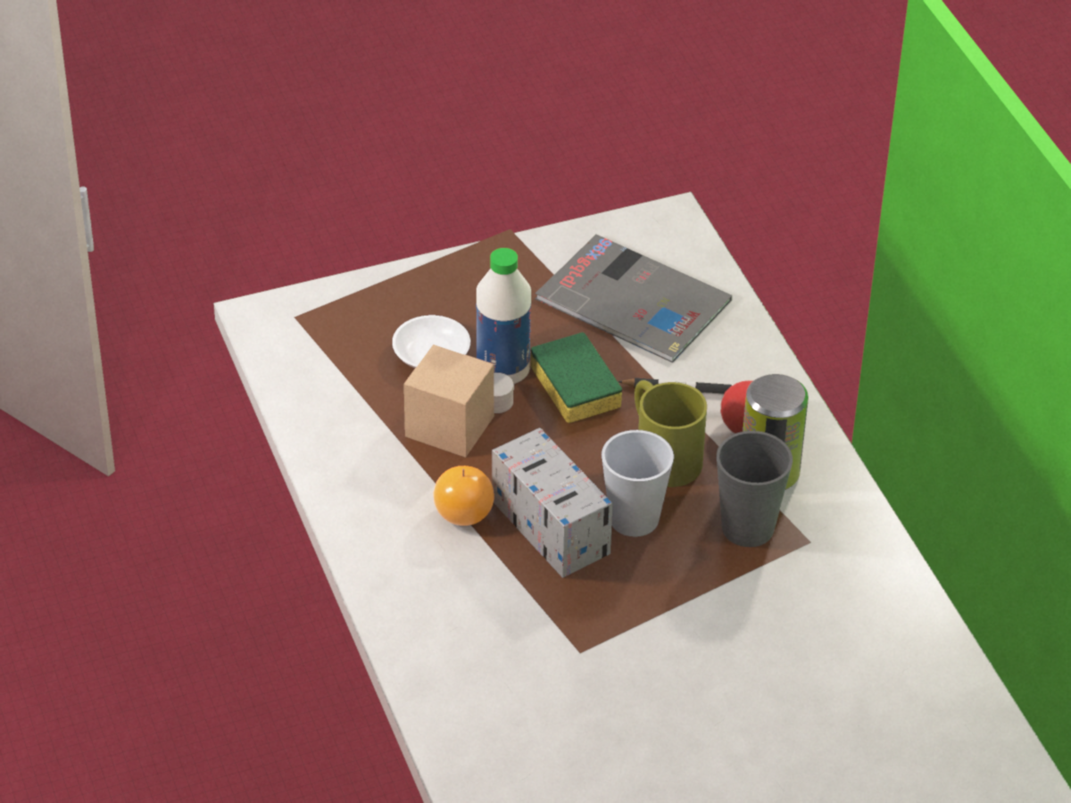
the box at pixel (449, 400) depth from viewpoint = 10.2 ft
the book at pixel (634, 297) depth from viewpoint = 10.9 ft
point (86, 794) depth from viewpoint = 12.6 ft
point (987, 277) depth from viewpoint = 11.1 ft
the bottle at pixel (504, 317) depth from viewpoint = 10.4 ft
